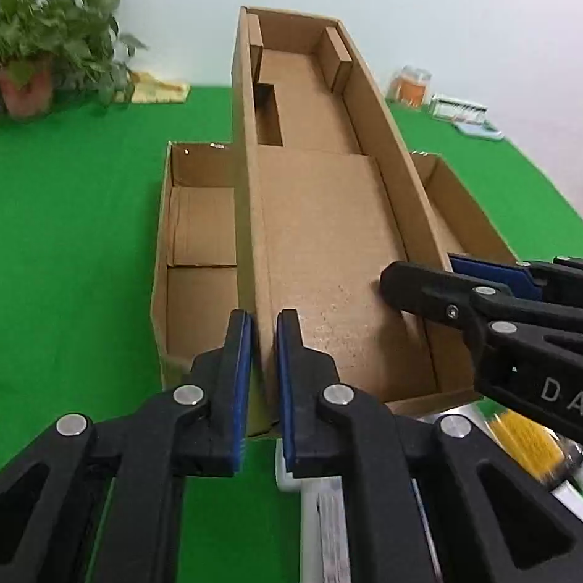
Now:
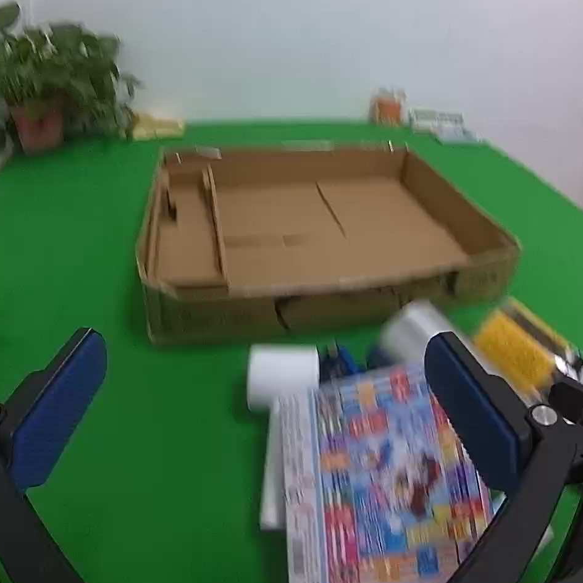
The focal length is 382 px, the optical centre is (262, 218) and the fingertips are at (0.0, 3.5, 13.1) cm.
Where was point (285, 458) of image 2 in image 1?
[323, 551]
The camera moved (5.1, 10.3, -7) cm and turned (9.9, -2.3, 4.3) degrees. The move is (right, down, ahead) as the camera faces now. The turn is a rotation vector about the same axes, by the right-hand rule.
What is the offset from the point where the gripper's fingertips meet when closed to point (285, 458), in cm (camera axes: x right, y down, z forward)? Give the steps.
In image 1: (323, 551)
Lens distortion: too large to triangulate
Depth by eye ≈ 22.7 cm
Right of the camera ≈ 1.6 cm
Down from the camera ≈ 16.7 cm
Offset = (right, down, depth) − fingertips = (1.6, 16.7, 22.7) − (0.0, 3.5, 13.1) = (1.6, 13.2, 9.6) cm
If I closed now, would that point be between the fingertips? no
